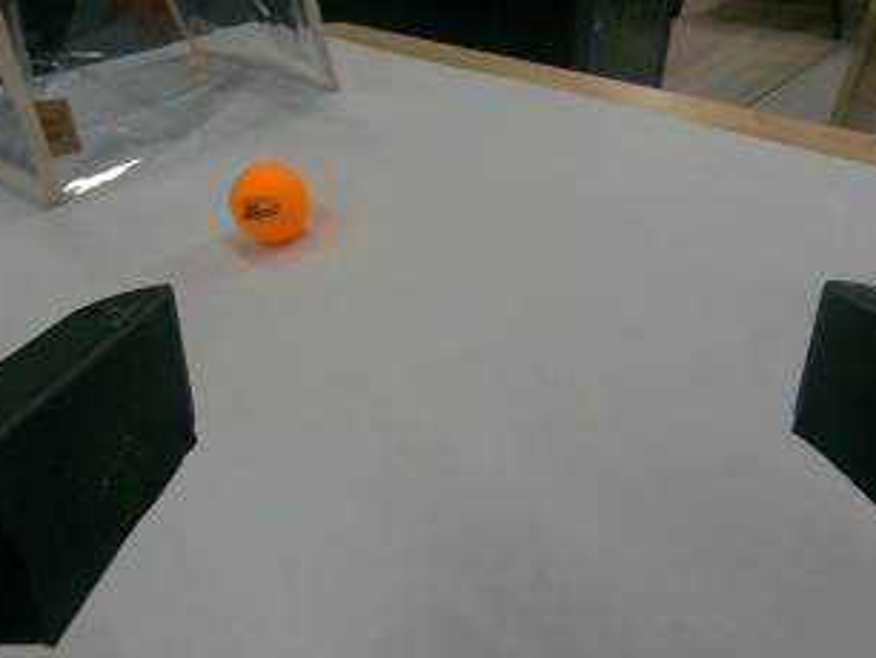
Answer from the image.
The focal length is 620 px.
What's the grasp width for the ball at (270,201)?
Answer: 3.9 centimeters
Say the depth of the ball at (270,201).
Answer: 30.3 centimeters
